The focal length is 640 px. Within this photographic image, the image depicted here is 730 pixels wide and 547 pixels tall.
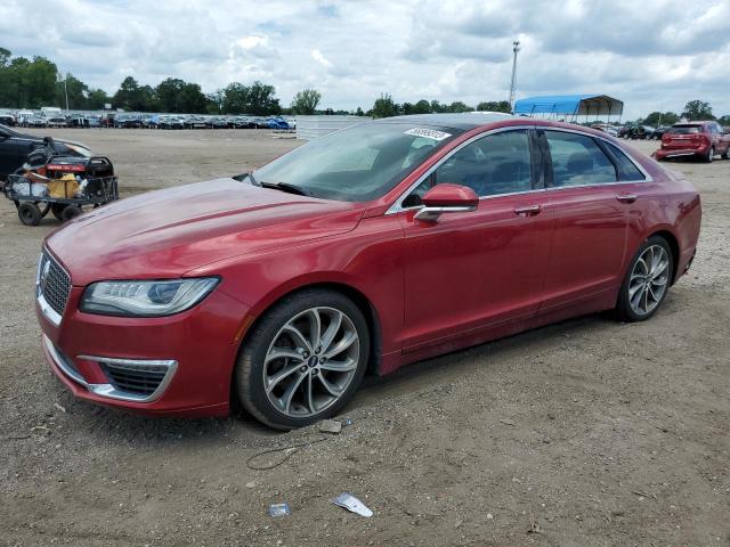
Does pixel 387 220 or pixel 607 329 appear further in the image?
pixel 607 329

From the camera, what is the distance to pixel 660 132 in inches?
2061

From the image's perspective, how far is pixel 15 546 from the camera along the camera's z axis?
247cm

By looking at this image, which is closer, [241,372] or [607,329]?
[241,372]

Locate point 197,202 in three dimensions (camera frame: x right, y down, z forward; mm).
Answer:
(-983, -419, 3771)

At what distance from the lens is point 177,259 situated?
116 inches

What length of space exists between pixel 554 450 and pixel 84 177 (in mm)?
8510

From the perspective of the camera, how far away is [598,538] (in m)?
2.58

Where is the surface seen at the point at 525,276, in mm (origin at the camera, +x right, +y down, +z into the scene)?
(1052, 19, 4207)

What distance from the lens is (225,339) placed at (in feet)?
9.71

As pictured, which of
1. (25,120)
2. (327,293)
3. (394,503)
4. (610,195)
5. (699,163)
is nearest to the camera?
(394,503)

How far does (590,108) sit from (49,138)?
34.6 metres

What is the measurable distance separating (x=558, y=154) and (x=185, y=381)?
302 cm

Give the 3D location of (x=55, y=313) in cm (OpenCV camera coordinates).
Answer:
(-152, 20, 315)

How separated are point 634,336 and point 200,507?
356 centimetres

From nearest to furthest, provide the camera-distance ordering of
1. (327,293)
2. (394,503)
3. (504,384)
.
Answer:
(394,503), (327,293), (504,384)

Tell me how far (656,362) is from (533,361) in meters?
0.86

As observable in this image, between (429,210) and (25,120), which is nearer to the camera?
(429,210)

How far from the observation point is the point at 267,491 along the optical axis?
9.29 ft

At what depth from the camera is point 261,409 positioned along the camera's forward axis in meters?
3.20

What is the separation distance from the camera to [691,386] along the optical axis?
4.03 m

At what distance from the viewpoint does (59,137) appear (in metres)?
37.1

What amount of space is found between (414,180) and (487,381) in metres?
1.34
